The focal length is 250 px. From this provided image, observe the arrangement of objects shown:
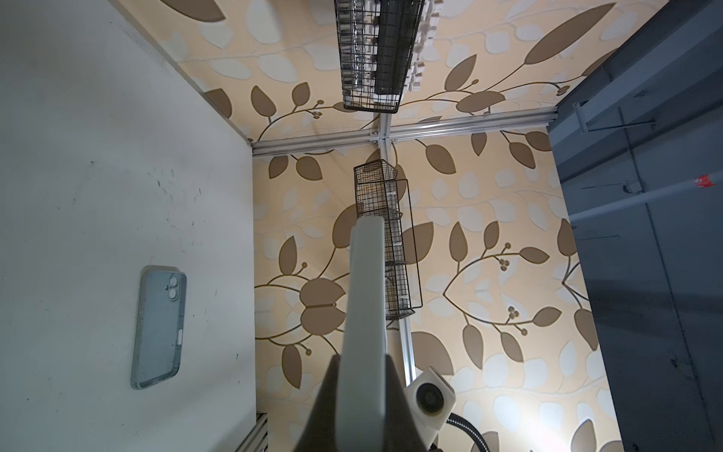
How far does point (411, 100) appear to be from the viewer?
2.236 feet

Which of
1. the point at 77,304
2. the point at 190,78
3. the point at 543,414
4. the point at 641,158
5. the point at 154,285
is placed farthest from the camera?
the point at 641,158

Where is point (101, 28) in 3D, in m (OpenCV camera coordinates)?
(-0.348, -0.248, 0.338)

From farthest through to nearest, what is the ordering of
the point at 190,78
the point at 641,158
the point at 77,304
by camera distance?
the point at 641,158, the point at 190,78, the point at 77,304

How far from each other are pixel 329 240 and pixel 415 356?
0.395m

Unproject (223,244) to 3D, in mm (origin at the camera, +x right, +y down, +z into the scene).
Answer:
(-308, 40, 568)

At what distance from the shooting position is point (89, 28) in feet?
1.054

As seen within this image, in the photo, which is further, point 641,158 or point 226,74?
point 641,158

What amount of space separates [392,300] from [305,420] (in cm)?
39.3

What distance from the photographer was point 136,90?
1.248ft

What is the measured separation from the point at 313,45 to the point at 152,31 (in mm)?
274

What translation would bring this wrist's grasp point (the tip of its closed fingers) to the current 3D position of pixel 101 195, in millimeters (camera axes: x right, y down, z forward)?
(-325, -86, 221)

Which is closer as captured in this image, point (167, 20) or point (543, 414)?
point (167, 20)

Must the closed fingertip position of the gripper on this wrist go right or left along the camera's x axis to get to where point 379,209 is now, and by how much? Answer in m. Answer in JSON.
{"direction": "right", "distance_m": 0.052}

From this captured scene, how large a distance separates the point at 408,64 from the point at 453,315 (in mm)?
612

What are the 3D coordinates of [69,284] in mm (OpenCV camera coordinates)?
(-317, 59, 273)

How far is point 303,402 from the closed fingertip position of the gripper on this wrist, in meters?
0.741

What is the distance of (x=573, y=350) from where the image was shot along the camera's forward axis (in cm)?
68.4

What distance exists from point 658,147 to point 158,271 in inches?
135.39

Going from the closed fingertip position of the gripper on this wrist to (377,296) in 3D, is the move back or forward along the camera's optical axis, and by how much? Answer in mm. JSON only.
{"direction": "back", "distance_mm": 17}

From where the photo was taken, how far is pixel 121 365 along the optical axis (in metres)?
0.319

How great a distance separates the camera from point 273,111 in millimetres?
668

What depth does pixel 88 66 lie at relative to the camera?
31.6cm

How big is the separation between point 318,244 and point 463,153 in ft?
1.731

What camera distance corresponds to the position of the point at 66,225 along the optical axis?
0.276 meters

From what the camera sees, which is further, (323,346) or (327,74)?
(323,346)

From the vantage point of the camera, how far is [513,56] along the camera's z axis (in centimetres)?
57.0
